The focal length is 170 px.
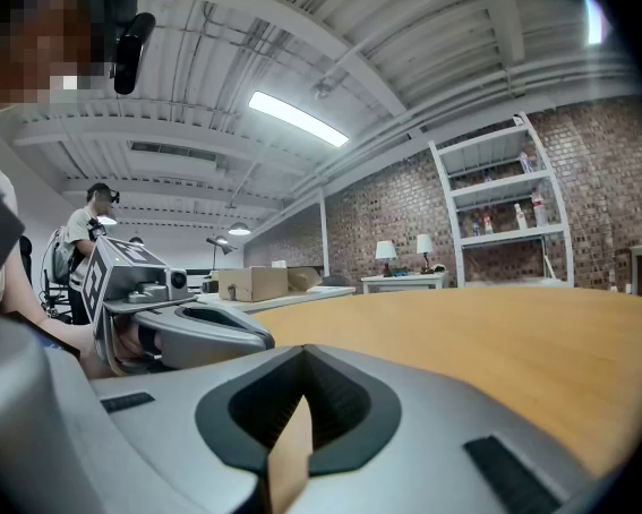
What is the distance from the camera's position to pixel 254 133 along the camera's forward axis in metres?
2.090

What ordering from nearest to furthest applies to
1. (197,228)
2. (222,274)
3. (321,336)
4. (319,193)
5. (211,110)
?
(321,336), (222,274), (211,110), (319,193), (197,228)

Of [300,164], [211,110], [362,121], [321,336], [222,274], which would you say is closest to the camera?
[321,336]

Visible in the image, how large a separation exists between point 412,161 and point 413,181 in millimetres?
307

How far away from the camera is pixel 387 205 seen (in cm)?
237.3

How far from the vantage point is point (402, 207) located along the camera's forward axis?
7.256 ft

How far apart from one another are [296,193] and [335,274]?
79.83 inches

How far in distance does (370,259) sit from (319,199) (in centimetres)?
165.4

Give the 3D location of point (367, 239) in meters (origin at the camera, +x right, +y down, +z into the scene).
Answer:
(0.729, -0.274, 2.641)

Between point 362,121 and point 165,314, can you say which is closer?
point 165,314

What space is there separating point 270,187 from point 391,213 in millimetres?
2629

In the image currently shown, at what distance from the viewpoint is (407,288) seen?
59.90 inches

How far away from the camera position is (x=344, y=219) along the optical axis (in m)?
2.983

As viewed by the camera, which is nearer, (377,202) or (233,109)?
(233,109)

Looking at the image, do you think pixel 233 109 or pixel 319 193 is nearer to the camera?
pixel 233 109

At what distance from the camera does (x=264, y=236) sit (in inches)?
206.39

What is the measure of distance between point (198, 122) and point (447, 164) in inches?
122.47

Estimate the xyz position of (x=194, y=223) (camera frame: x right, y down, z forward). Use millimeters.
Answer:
(-3993, -1072, 4525)

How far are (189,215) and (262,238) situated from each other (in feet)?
8.016

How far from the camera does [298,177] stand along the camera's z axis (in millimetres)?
3472

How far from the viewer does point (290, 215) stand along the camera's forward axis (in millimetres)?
4224

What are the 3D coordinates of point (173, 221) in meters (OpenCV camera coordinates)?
(-4.430, -1.097, 4.053)

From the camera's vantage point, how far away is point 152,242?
368.0 centimetres
